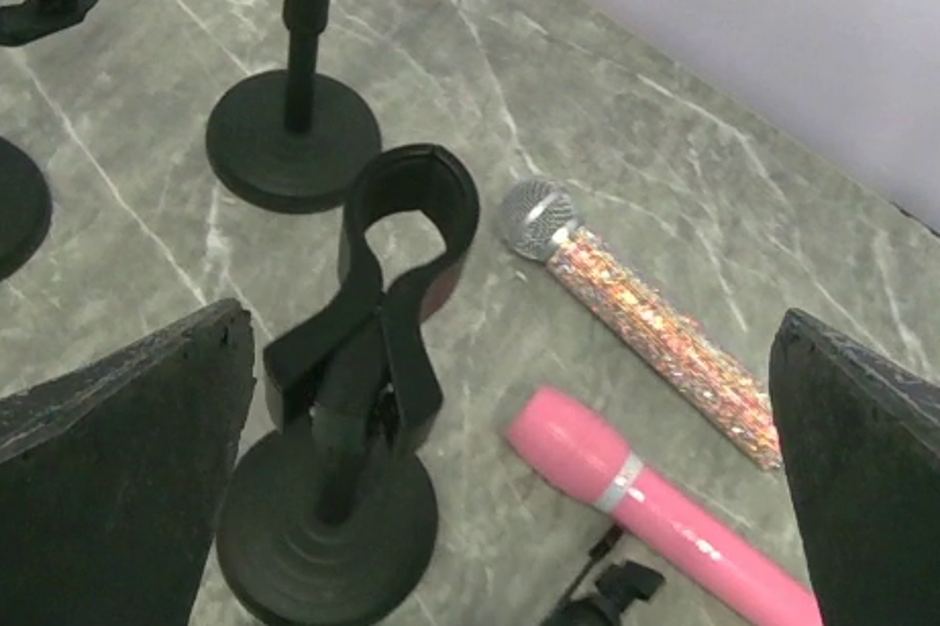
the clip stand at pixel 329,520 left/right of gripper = left
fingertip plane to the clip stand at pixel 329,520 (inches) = 3
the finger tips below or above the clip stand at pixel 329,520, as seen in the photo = above
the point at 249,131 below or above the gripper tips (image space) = above
